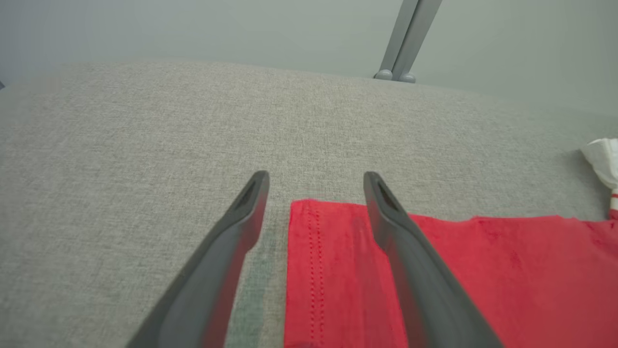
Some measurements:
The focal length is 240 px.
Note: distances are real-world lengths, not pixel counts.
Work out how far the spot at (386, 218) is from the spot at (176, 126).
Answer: Estimated: 17.4 centimetres.
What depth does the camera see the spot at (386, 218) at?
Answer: The camera is 8.0 centimetres from the spot at (386, 218).
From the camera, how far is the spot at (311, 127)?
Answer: Roughly 19.9 centimetres.
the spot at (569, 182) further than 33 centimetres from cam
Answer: no
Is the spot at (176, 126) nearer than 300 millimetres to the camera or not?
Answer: yes
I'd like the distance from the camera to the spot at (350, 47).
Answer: Depth: 51.2 centimetres.
